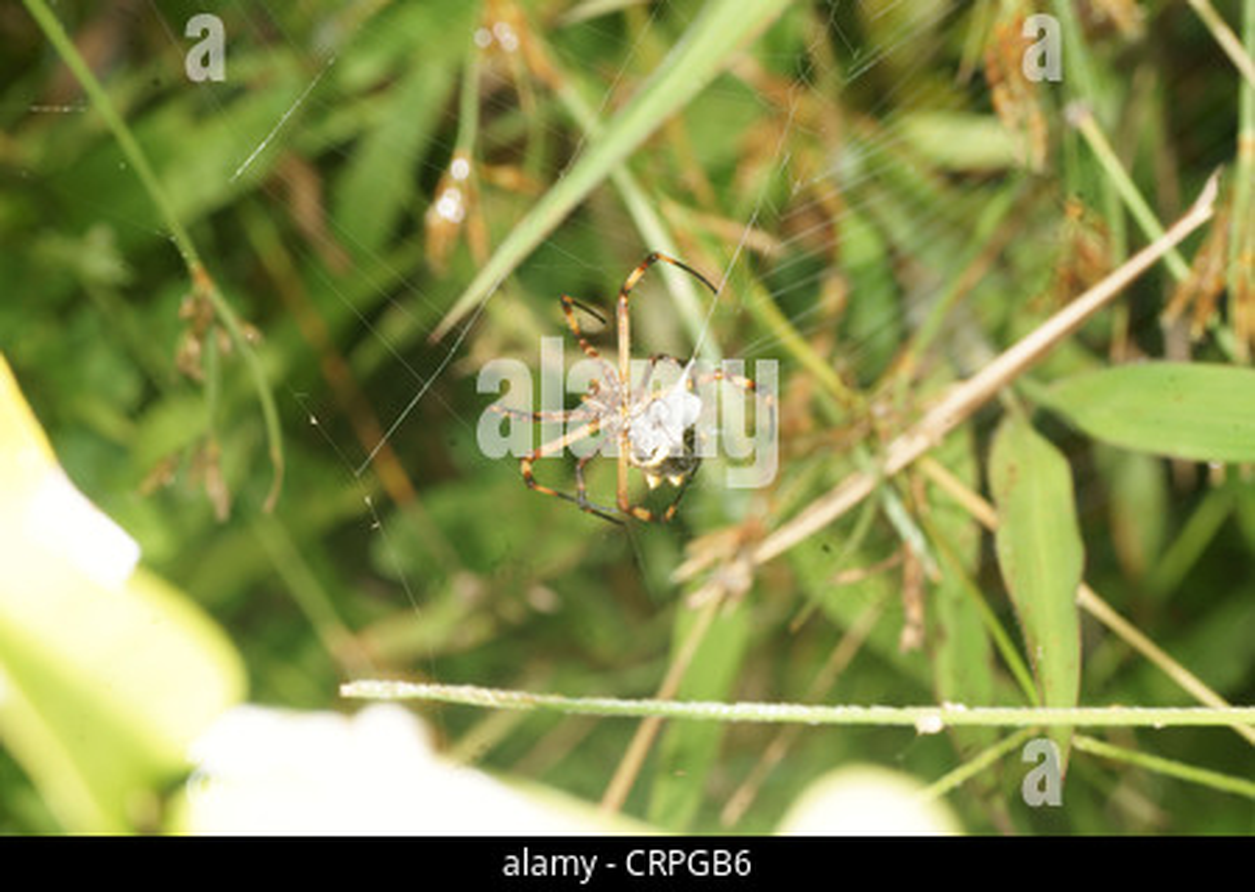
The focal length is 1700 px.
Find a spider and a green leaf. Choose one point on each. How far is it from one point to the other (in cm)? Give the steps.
Spider: pixel (631, 416), depth ≈ 24.1 cm
Green leaf: pixel (1041, 558), depth ≈ 23.0 cm
Gap across the image ≈ 5.9 cm
Depth gap = 24.1 − 23.0 = 1.1 cm
Straight-line distance = √(gap across the image² + depth gap²) = √(5.9² + 1.1²) = 6.0 cm
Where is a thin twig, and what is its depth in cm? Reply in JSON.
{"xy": [983, 386], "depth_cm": 24.1}
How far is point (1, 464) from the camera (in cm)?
24.7
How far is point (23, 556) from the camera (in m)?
0.247
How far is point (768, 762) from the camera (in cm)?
26.9
